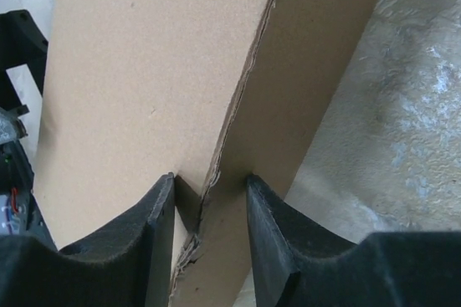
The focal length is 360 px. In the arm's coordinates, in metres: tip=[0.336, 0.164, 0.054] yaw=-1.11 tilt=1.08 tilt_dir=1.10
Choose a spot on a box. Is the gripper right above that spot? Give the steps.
Box: pixel (212, 6)
Going straight down, the gripper lands at: (284, 171)
Offset right in the image ≈ 0.020 m, after correcting for the viewing angle (in raw pixels, the point is left of the landing spot)
Offset up in the image ≈ 0.064 m
Image right, in the arm's axes = (cos(yaw), sin(yaw)) = (cos(-1.11), sin(-1.11)) = (0.445, -0.896)
Image up, in the arm's axes = (-sin(yaw), cos(yaw)) = (0.896, 0.445)
Move = offset right × image right + offset up × image up = 0.020 × (0.445, -0.896) + 0.064 × (0.896, 0.445) = (0.066, 0.011) m
Target = tip + move = (0.336, 0.164) + (0.066, 0.011) = (0.402, 0.175) m
Length of the move = √(0.066² + 0.011²) = 0.067 m
Lined up (within 0.02 m)? 0.067 ≥ 0.02, so no
